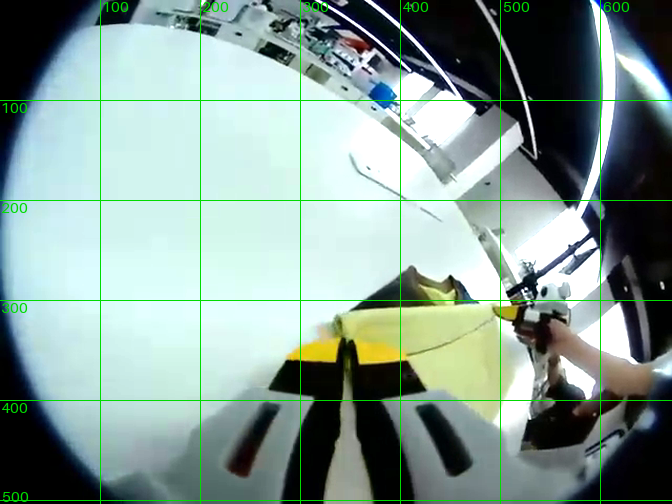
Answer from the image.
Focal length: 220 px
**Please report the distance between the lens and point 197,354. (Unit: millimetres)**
Looks like 78 mm.

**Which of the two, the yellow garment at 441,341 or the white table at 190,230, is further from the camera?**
It's the yellow garment.

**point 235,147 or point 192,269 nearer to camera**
Point 192,269 is the nearer one.

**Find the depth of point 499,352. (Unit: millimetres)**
About 306 mm.

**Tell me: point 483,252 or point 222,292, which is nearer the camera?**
Point 222,292 is in front.

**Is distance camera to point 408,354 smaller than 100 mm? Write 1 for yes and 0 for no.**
0

